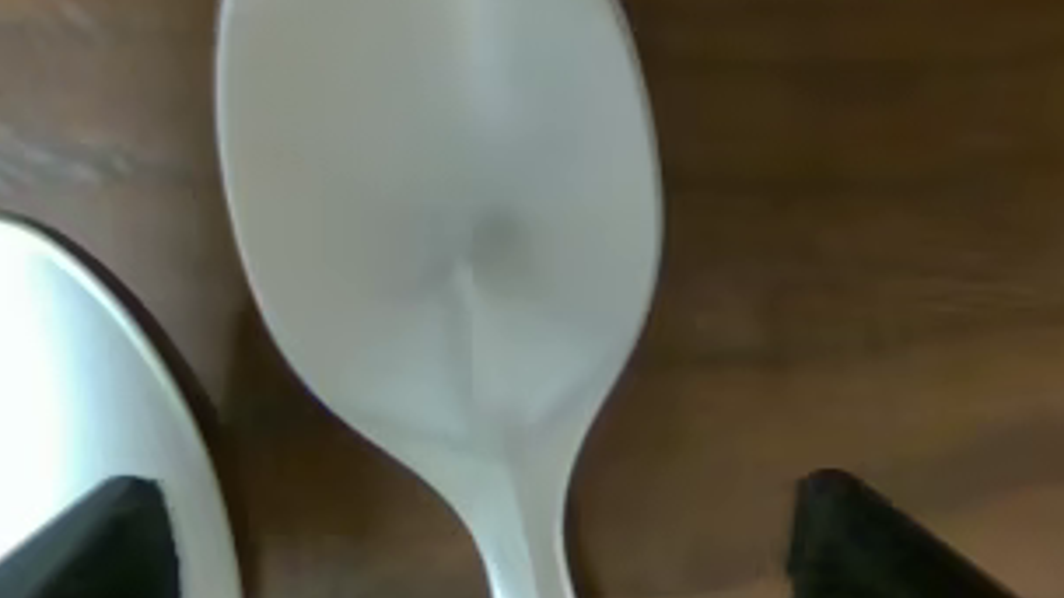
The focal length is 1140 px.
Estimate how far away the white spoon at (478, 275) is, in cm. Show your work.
Actual size ≈ 3.9 cm
Edge pixels: (256, 298), (657, 258)
Size in pixels = √((657 − 256)² + (298 − 258)²) = 403 px
Distance = focal length × actual size ÷ size in pixels = 1140 × 3.9 ÷ 403 = 11.0 cm
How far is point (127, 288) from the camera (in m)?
0.109
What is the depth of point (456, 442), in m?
0.113
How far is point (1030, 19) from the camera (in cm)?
11.4
